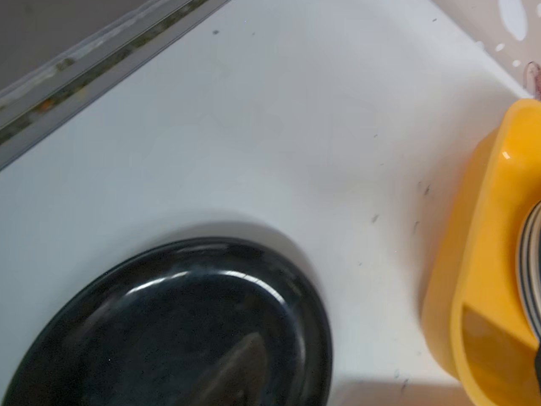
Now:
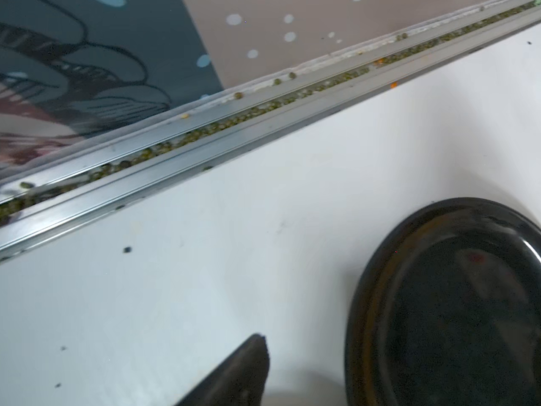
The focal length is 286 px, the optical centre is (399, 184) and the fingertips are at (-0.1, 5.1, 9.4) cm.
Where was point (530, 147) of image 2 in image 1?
[239, 149]
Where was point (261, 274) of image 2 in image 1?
out of view
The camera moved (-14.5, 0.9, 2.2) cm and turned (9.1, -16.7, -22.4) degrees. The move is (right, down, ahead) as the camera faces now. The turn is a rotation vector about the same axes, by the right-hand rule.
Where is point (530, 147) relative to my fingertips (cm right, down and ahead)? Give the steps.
Match in image 1: (239, 149)
Lens distortion: small
Corrected for the turn = (239, 149) rotated by (-9.1, 16.7, 22.4) degrees = (349, 159)
Shift in x = 349 - 530 = -181 px
Pixels from centre = 349 - 399 = -50 px
Depth = (focal length × move right - pixels from centre × move ahead) / shift = (286 × (-14.5) - (-50) × 2.2) / (-181) = (-4147 - (-110)) / (-181) = -4037 / (-181) = 22.3 cm
Right of the camera ≈ 10.3 cm
Down from the camera ≈ -2.7 cm
Offset = (right, down, depth) - fingertips = (10.3, -2.7, 22.3) - (-0.1, 5.1, 9.4) = (10.4, -7.8, 12.9) cm
Between the fingers? no
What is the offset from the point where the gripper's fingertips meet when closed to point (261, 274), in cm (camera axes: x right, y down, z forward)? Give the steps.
Match in image 1: out of view, so can't triangulate
Depth by eye ≈ 15.0 cm
Right of the camera ≈ -7.2 cm
Down from the camera ≈ 4.4 cm
Offset = (right, down, depth) - fingertips = (-7.2, 4.4, 15.0) - (-0.1, 5.1, 9.4) = (-7.1, -0.7, 5.6) cm
Between the fingers? no
